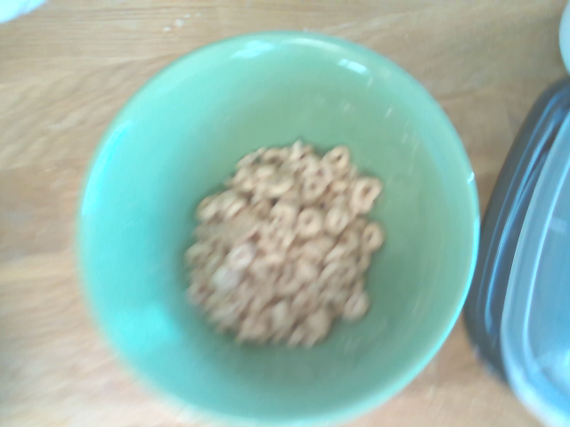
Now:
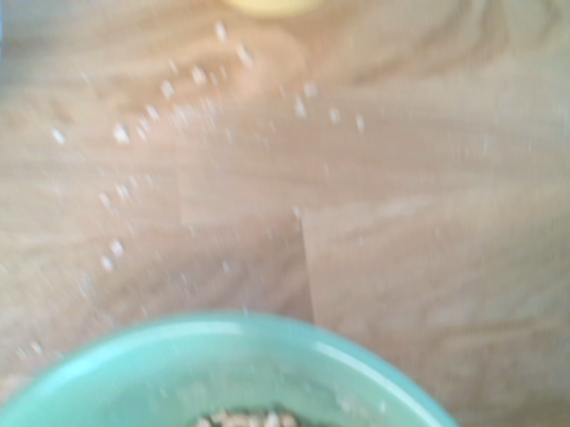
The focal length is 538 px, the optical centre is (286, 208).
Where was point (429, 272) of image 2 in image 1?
[402, 65]
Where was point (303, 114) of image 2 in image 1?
out of view
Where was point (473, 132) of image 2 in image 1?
out of view
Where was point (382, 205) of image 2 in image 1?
[366, 22]
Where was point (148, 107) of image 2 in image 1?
out of view
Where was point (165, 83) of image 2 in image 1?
out of view
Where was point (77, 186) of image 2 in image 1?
[147, 22]
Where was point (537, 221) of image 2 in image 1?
[475, 25]
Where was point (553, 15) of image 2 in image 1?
out of view
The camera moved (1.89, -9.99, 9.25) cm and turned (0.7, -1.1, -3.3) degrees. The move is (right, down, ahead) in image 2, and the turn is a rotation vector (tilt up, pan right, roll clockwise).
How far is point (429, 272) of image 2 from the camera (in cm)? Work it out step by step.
In image 1: (402, 65)
Lens distortion: small
Without the rotation = (402, 65) rotated by (-0.7, 1.1, 3.3) degrees = (420, 79)
Disparity in y = 79 - 272 = -193 px
Pixels from centre = 79 - 208 = -129 px
Depth = (focal length * move down - pixels from centre * move ahead) / disparity = (538 * (-9.99) - (-129) * 9.25) / (-193) = (-5374.62 - (-1193.25)) / (-193) = -4181.37 / (-193) = 21.7 cm
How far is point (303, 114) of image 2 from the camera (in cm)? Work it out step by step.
In image 1: out of view, so can't triangulate
Depth by eye ≈ 23.0 cm
